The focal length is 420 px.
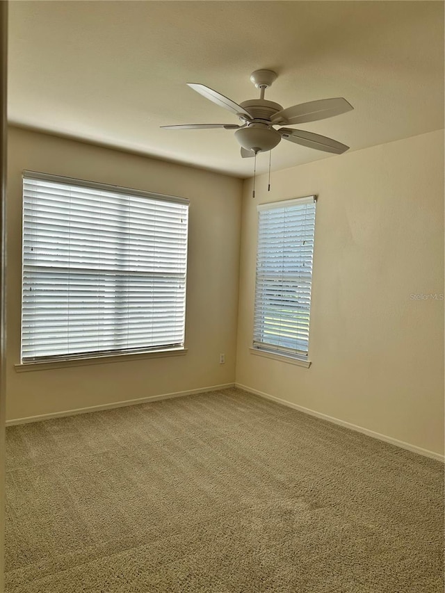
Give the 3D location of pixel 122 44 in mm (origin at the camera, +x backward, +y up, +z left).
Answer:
(-2234, 1341, 534)

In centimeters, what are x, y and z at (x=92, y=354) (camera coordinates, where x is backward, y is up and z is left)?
(-418, -58, 130)

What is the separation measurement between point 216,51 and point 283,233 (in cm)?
261

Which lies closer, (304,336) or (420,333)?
(420,333)

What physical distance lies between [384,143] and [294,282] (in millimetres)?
1617

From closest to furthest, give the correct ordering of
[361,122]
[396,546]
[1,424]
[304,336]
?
[1,424]
[396,546]
[361,122]
[304,336]

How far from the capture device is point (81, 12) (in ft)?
6.50

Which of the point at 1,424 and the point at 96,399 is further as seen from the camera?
the point at 96,399

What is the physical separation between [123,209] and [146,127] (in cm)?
102

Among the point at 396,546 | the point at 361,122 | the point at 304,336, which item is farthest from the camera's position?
the point at 304,336

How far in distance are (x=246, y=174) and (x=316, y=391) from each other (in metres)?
2.62

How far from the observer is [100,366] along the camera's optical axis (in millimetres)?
4250

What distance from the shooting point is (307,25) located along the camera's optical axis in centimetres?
201

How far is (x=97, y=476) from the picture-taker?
2.88 m

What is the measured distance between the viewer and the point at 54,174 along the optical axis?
3.85 meters

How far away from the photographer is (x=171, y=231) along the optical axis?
4660 millimetres

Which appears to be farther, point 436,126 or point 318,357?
point 318,357

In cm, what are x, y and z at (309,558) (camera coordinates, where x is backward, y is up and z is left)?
(-210, -131, -44)

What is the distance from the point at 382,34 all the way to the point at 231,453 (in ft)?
9.56

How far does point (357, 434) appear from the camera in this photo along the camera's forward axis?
152 inches

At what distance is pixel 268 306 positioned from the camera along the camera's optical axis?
16.1ft

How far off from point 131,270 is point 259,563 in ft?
9.93

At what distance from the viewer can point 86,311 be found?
162 inches
